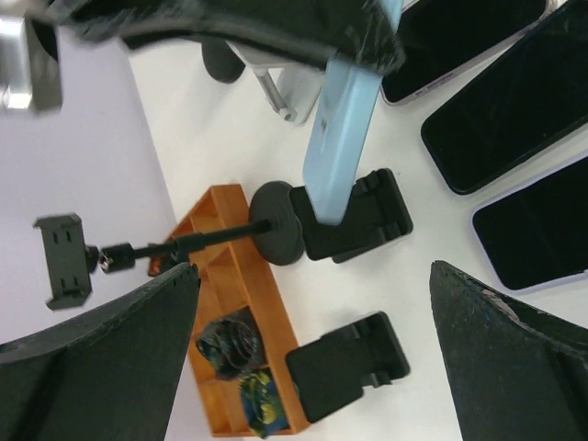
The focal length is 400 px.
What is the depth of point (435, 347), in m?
0.379
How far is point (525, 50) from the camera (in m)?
0.282
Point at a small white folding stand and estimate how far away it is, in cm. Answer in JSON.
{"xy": [291, 94], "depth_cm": 46.7}
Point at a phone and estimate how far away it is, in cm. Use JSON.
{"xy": [573, 69], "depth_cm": 26.2}
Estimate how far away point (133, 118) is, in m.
0.818
